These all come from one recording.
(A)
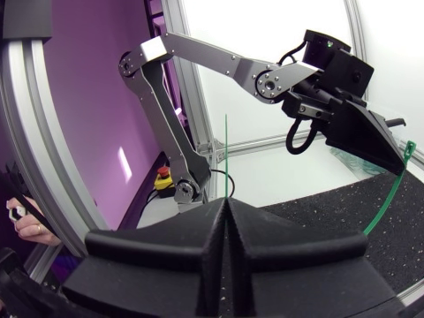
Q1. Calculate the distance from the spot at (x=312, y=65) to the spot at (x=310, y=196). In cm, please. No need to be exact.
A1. 35 cm

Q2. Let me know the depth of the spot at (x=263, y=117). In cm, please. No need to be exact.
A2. 77 cm

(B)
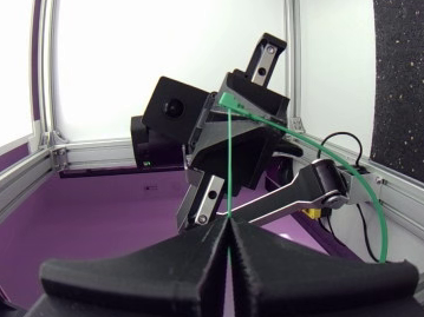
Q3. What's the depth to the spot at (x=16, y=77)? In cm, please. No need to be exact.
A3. 54 cm

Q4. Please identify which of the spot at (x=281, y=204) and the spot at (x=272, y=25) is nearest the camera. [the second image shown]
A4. the spot at (x=281, y=204)

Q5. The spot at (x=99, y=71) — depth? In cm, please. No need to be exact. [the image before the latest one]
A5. 170 cm

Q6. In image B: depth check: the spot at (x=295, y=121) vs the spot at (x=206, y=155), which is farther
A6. the spot at (x=295, y=121)

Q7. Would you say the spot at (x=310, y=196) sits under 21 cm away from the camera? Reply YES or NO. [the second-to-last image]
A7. NO

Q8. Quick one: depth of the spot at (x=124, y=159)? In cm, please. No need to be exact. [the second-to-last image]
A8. 201 cm

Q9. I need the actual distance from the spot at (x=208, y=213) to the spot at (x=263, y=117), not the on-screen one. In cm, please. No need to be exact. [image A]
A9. 75 cm

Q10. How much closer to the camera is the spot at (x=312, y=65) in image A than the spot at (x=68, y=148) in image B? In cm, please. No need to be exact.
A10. 50 cm

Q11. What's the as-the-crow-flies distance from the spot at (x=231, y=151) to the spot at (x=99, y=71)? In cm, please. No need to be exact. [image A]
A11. 177 cm

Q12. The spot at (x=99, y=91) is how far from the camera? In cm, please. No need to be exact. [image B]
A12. 72 cm

